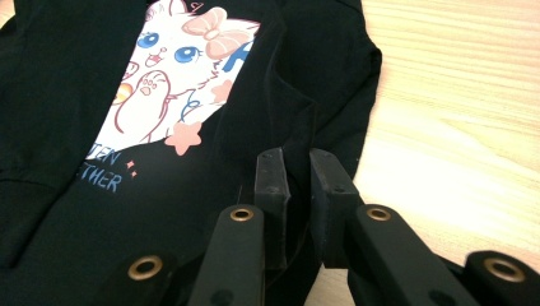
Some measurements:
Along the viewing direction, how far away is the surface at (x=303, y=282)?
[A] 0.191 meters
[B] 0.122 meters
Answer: B
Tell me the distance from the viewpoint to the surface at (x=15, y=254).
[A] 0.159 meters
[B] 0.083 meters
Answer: A
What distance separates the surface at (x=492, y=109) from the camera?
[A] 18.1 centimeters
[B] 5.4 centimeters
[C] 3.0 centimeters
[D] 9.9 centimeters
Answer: A
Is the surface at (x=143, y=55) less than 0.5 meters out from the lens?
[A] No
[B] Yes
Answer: B
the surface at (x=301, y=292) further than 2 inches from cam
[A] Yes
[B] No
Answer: A
